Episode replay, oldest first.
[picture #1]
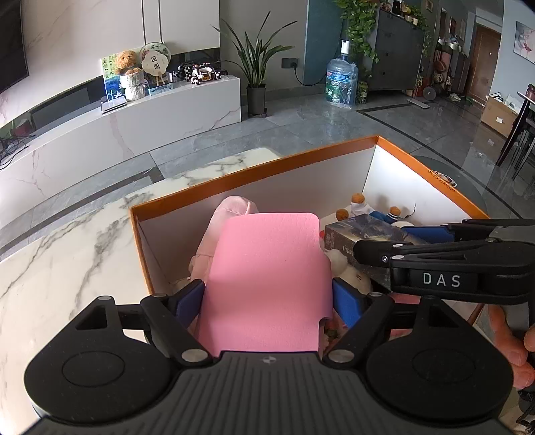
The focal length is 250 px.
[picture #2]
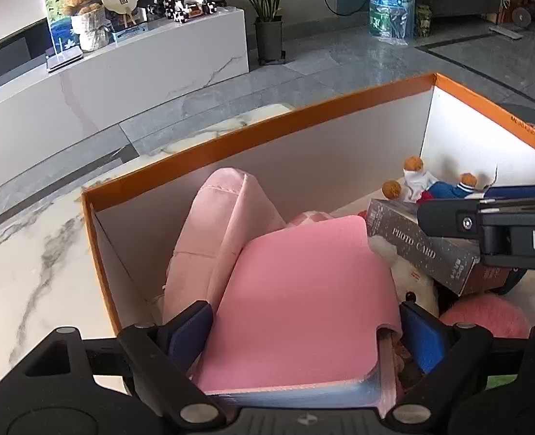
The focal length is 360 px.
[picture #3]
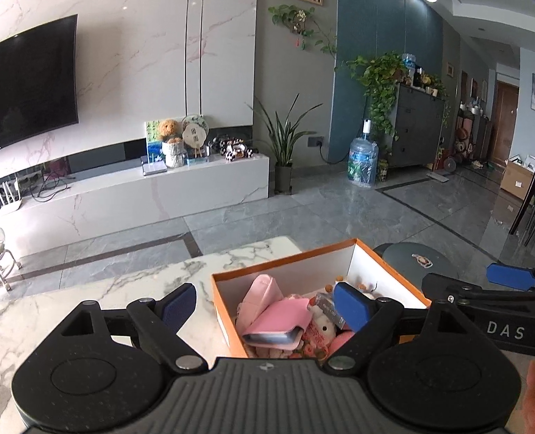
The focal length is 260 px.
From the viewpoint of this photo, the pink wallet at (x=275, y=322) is 0.327 m away.
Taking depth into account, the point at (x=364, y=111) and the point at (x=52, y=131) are 2.651 m apart.
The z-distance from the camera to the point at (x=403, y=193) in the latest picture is 2.118 m.
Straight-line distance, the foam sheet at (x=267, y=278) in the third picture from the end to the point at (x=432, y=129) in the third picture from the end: 2.370 m.
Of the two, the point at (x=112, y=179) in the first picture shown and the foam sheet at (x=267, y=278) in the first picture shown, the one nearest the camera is the foam sheet at (x=267, y=278) in the first picture shown.
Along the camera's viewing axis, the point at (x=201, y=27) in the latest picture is 1.339 m out.
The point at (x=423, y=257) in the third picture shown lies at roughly 0.636 m from the camera.
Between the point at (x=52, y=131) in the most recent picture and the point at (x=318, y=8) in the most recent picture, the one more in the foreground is the point at (x=52, y=131) in the most recent picture.
